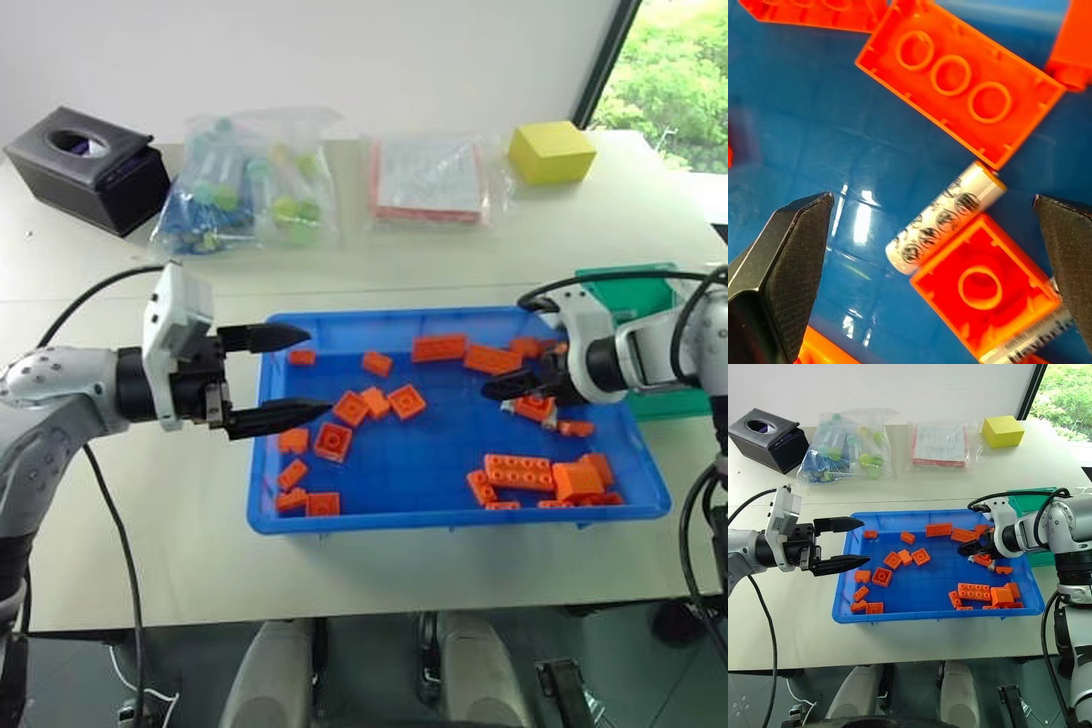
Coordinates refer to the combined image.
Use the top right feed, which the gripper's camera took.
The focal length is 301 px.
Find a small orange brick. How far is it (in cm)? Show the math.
Pixel: (983, 285)
Opposite edges: (947, 243), (1023, 330)
Size in the image = √((1023 - 947)² + (330 - 243)²) = 116 px
Actual size ≈ 3.6 cm
Depth = focal length × actual size / size in the image = 301 × 3.6 / 116 = 9.3 cm
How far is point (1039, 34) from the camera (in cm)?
9.7
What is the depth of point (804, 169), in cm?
13.5
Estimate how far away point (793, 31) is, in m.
0.13
